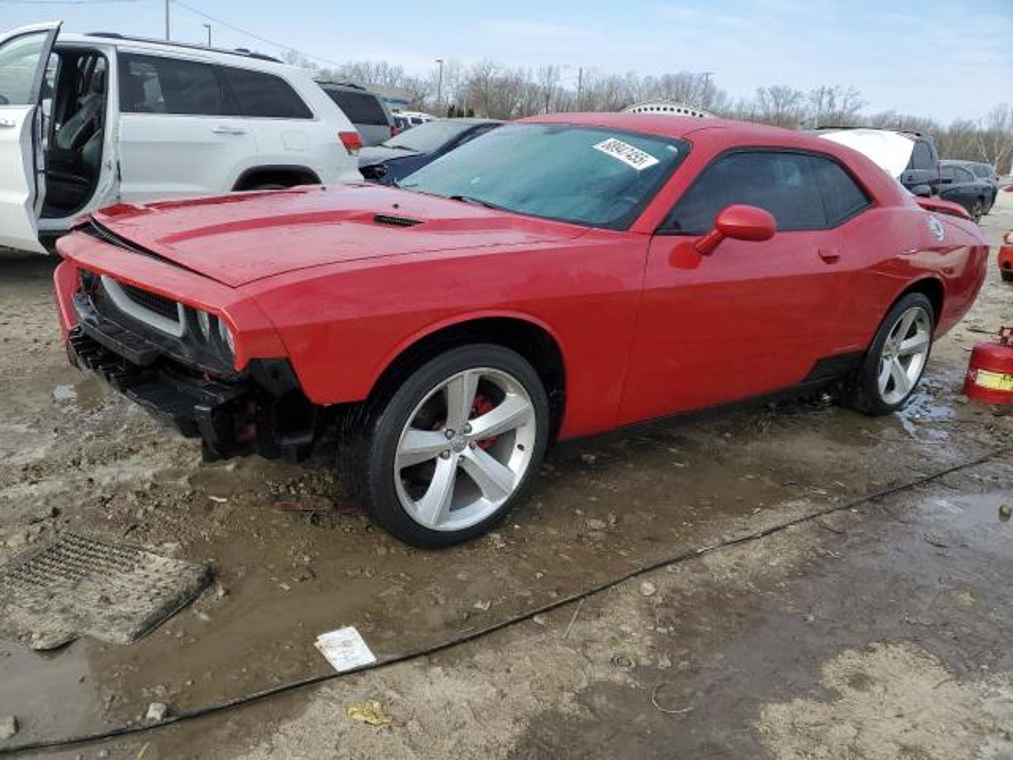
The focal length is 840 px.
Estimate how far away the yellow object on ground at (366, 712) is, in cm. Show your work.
Edge pixels: (347, 713), (386, 713)
Real span ~ 10.2 cm
Span in the image = 386 - 347 = 39 px
Distance from the camera = focal length * real span / span in the image = 840 * 10.2 / 39 = 219.7 cm
